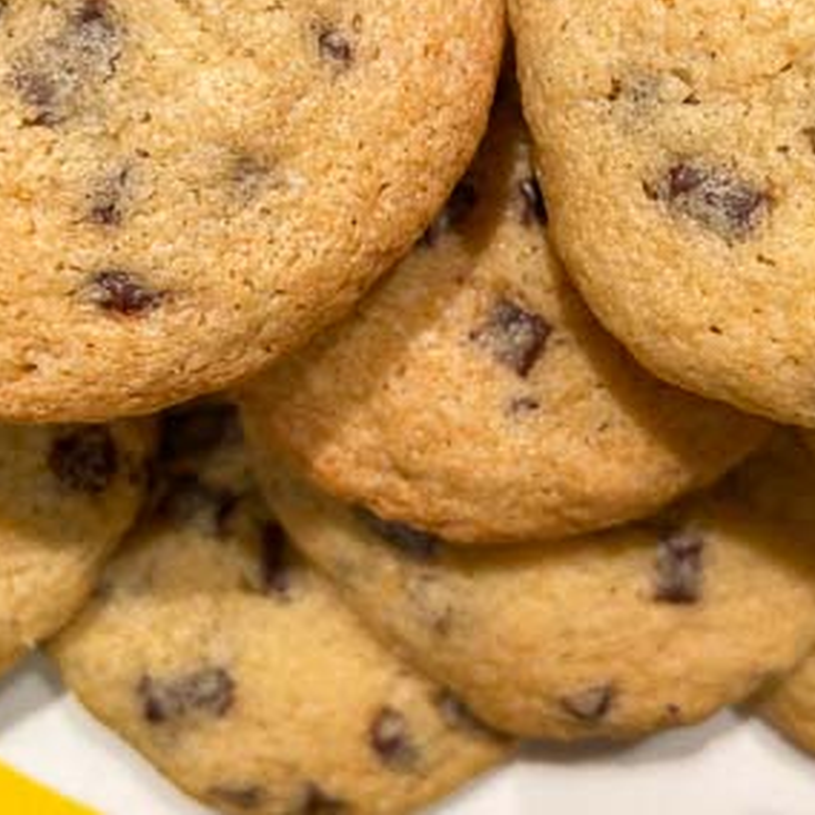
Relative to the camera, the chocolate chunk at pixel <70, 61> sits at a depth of 22.7 centimetres.
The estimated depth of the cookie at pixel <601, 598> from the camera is 29.1 centimetres.
